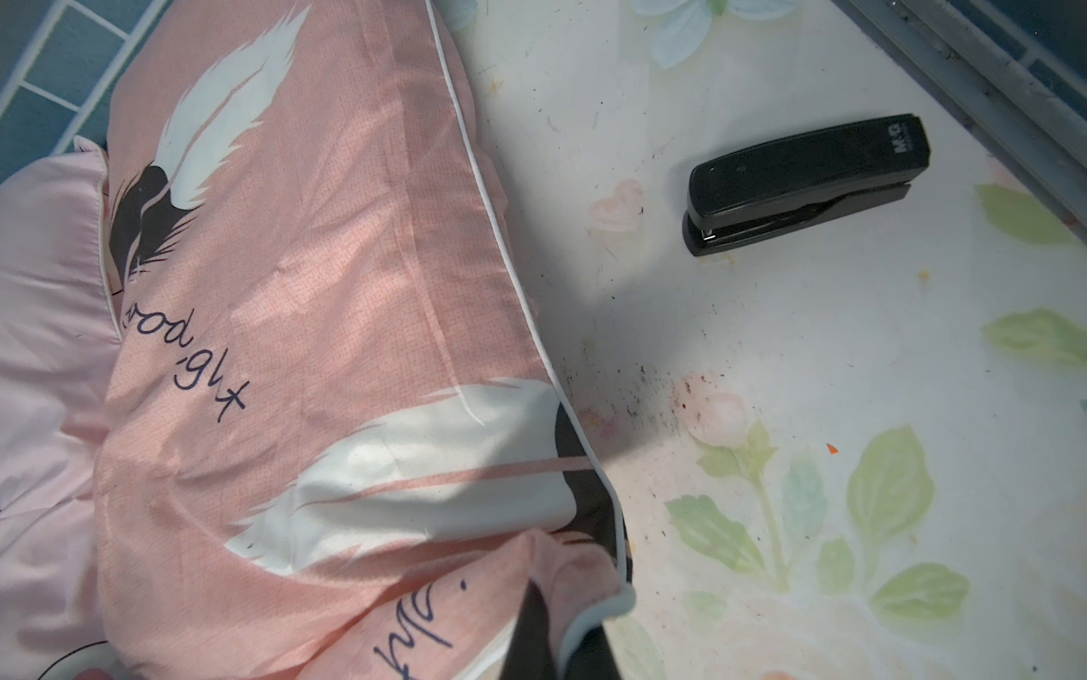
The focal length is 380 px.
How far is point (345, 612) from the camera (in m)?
0.166
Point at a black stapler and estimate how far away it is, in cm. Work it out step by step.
Position in the image: (805, 176)
Endpoints: (790, 135), (816, 224)
Size in pixels = √((816 − 790)² + (224 − 135)²) = 93 px
Physical size ≈ 4.8 cm
Depth = focal length × physical size / size in pixels = 380 × 4.8 / 93 = 19.6 cm
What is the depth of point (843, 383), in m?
0.197
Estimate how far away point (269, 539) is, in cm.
18.6
